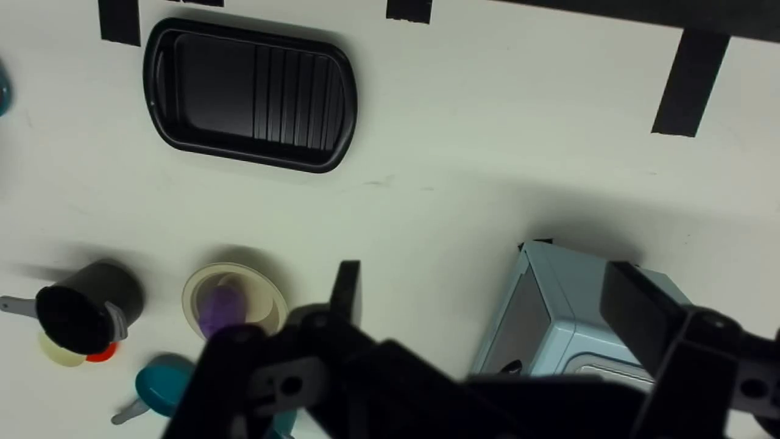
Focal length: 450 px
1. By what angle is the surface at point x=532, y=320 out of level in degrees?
86 degrees
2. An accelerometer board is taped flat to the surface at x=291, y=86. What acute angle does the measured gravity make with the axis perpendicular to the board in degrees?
2 degrees
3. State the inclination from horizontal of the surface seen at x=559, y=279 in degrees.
87 degrees
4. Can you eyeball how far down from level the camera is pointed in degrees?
66 degrees
